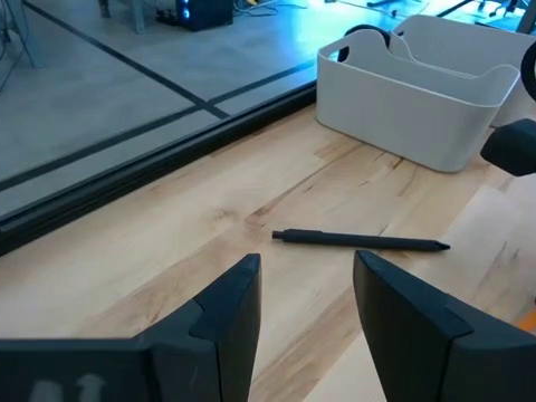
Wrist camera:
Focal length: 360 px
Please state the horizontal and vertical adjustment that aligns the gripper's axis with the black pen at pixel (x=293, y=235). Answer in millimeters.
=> right: 6 millimeters and down: 68 millimeters
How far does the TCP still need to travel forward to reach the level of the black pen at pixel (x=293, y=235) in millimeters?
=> 170 millimeters
